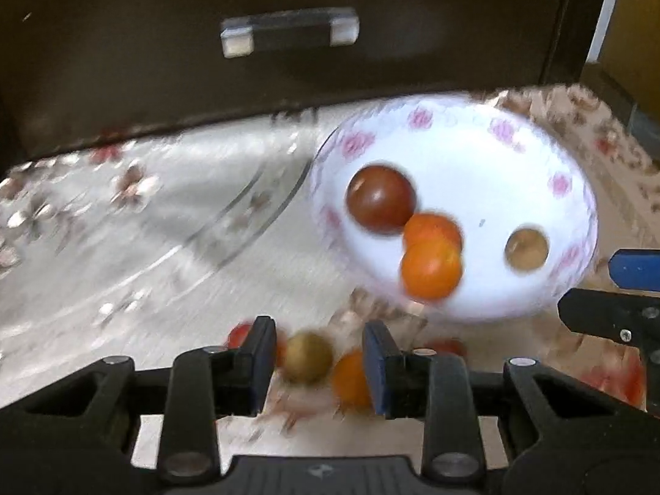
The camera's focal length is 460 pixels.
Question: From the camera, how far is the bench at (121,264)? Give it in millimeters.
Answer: 267 mm.

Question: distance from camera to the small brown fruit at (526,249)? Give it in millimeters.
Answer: 238 mm.

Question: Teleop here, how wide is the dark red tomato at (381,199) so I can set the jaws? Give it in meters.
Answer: 0.039 m.

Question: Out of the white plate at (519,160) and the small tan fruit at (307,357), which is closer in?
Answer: The small tan fruit.

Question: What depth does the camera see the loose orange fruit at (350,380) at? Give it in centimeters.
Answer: 20.2 cm.

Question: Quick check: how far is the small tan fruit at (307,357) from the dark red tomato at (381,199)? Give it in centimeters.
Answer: 9.4 cm.

